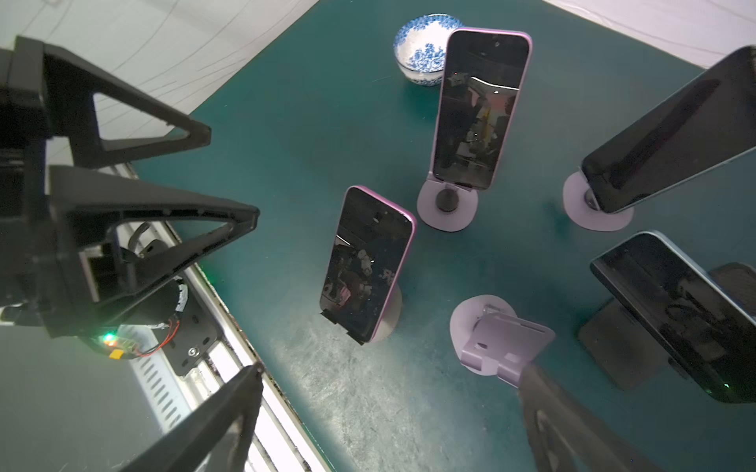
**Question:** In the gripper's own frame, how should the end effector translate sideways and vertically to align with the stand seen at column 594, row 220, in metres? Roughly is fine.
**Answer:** Right: 0.27 m, down: 0.06 m

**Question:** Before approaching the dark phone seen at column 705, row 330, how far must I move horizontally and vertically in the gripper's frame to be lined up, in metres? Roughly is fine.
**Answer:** Right: 0.27 m, down: 0.09 m

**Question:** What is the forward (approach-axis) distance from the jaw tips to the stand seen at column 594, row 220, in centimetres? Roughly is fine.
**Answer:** 25 cm

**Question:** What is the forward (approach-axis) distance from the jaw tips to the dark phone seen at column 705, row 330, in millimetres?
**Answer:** 97 mm

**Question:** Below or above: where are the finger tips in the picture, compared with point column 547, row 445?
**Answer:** Above

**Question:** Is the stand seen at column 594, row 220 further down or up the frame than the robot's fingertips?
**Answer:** Up

